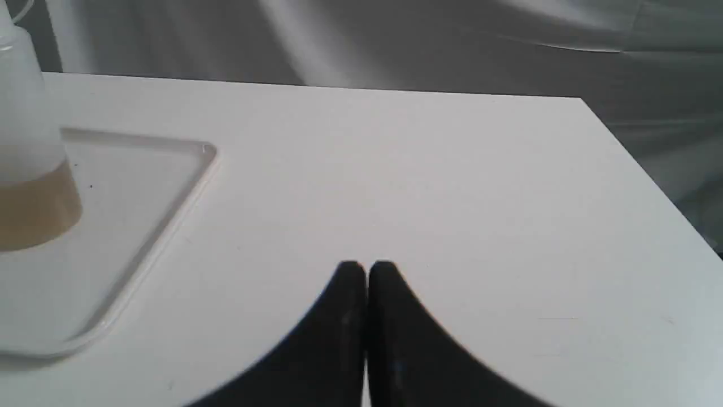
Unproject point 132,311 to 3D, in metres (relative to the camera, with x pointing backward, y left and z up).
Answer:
(-0.325, 0.147, -0.077)

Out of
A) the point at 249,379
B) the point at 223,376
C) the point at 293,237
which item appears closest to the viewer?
the point at 249,379

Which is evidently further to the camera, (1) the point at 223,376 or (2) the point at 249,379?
(1) the point at 223,376

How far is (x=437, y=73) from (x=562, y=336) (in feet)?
2.15

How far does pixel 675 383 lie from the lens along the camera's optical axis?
31.8 cm

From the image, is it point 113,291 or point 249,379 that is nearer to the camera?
point 249,379

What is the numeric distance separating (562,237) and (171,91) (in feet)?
1.52

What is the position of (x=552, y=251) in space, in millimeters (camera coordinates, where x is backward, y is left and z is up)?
(-420, -157, -50)

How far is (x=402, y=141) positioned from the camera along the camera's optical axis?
561 mm

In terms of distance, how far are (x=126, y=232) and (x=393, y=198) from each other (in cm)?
22.4

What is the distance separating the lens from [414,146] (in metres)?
0.55

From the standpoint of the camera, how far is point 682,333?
355mm

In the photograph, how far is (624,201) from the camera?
496mm

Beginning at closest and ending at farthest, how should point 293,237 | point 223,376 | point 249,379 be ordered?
1. point 249,379
2. point 223,376
3. point 293,237

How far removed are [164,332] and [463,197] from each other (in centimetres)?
28.3

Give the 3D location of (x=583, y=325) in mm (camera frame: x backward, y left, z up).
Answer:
(-353, -154, -93)

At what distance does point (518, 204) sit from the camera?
475mm

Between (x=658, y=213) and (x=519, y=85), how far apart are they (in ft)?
1.63

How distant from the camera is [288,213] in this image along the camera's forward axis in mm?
429

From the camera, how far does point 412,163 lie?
52.2 cm

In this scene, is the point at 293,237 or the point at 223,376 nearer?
the point at 223,376

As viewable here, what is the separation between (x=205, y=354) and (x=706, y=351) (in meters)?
0.33

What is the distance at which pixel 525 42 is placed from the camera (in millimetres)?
888
